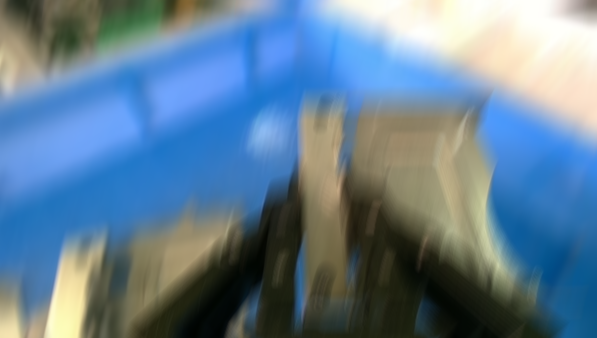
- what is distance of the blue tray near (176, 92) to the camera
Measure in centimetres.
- 30.9 centimeters
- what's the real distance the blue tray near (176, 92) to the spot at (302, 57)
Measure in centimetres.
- 16.2 centimeters
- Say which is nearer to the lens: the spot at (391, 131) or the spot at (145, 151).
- the spot at (391, 131)
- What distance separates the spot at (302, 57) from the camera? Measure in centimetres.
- 38.5 centimeters
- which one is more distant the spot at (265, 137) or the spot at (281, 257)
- the spot at (265, 137)
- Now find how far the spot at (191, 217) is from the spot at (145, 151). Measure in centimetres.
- 10.2 centimeters
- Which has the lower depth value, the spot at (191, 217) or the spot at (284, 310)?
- the spot at (284, 310)
